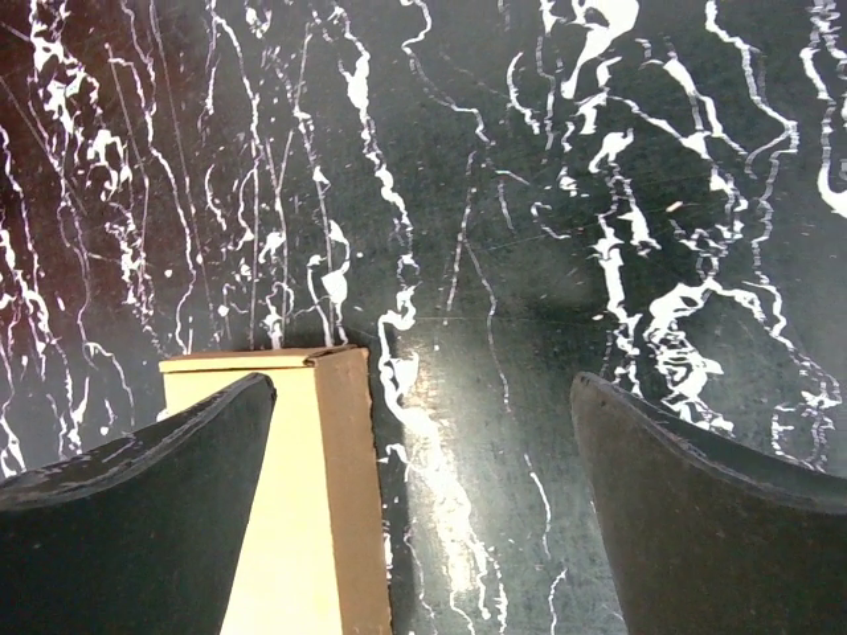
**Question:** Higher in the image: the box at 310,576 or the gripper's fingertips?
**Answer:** the gripper's fingertips

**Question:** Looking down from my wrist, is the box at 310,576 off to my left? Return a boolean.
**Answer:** true

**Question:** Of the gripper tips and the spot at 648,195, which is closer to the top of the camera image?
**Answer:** the spot at 648,195

